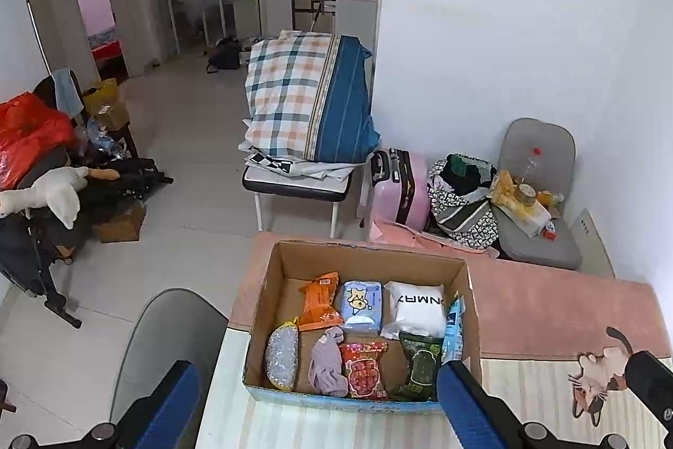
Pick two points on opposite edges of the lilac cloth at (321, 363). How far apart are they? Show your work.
True size ≈ 5.0 cm
Opposite edges: (309, 365), (342, 362)
Apparent size = √((342 - 309)² + (365 - 362)²) = 33 px
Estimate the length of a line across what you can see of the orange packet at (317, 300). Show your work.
True size ≈ 8.4 cm
Opposite edges: (315, 279), (320, 327)
Apparent size = √((320 - 315)² + (327 - 279)²) = 48 px
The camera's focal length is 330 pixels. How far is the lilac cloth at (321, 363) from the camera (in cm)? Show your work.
Depth = focal length × true size / apparent size = 330 × 5.0 / 33 = 50.0 cm
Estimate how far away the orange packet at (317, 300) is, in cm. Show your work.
Depth = focal length × true size / apparent size = 330 × 8.4 / 48 = 57.8 cm
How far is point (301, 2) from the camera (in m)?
2.687
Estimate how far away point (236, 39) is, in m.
3.210
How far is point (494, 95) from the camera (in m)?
0.971
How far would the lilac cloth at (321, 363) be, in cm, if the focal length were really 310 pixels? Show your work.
Depth = focal length × true size / apparent size = 310 × 5.0 / 33 = 47.0 cm
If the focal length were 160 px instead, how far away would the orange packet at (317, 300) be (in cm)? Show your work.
Depth = focal length × true size / apparent size = 160 × 8.4 / 48 = 28.0 cm
